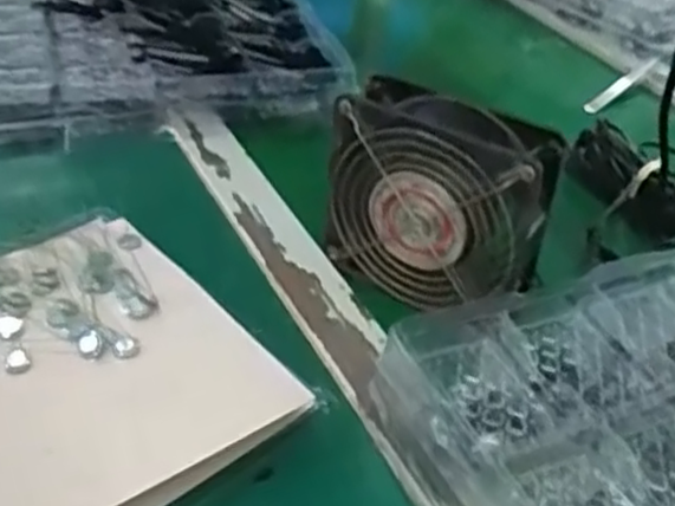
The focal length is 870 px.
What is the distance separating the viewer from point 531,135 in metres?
0.467

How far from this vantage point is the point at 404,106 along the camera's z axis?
493mm

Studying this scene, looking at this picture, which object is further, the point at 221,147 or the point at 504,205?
the point at 221,147

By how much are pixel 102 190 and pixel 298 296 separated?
19.3cm

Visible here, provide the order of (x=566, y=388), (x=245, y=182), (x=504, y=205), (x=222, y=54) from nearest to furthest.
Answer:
(x=566, y=388)
(x=504, y=205)
(x=245, y=182)
(x=222, y=54)

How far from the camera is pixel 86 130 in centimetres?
61.3

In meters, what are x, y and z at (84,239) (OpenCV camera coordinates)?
(-0.144, -0.008, 0.493)

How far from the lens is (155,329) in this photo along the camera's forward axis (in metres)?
0.435

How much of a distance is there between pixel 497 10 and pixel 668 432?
783 millimetres

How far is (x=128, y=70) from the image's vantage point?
65.6 cm

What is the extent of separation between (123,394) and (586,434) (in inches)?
8.11

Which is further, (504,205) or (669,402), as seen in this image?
(504,205)

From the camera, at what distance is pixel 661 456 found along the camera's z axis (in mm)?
381

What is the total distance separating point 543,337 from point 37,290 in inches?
10.14

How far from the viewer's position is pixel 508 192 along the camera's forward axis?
1.461 feet

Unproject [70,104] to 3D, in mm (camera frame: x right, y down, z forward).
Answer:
(-186, -103, 602)

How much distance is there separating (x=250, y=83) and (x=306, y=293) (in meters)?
0.214

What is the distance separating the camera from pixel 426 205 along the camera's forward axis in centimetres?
47.6

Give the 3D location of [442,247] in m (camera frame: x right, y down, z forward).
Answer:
(0.059, -0.003, 0.486)

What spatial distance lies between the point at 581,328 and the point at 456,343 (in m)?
0.074

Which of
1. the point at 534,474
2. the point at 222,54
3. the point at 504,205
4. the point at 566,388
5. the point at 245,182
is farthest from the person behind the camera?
the point at 222,54

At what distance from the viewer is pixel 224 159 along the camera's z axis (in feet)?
1.997

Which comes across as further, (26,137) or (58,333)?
(26,137)
